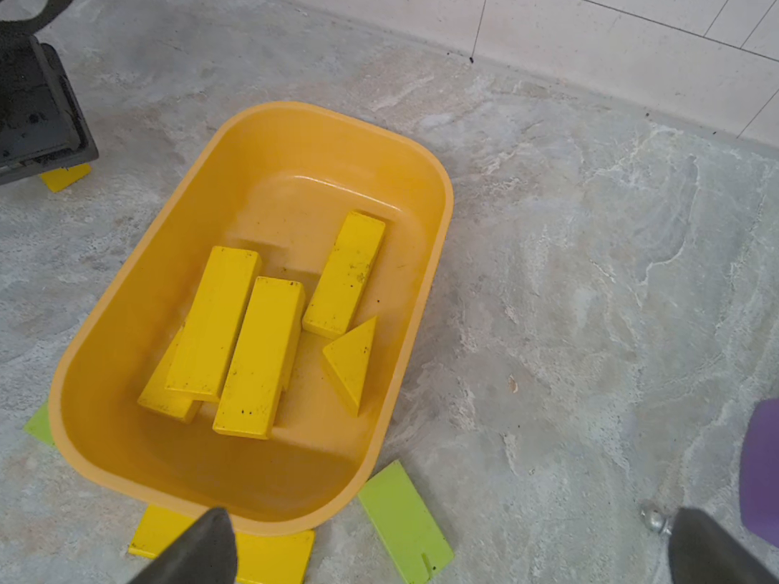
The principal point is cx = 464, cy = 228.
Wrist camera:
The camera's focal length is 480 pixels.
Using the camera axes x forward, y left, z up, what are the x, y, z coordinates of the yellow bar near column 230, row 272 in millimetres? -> (314, 144, -12)
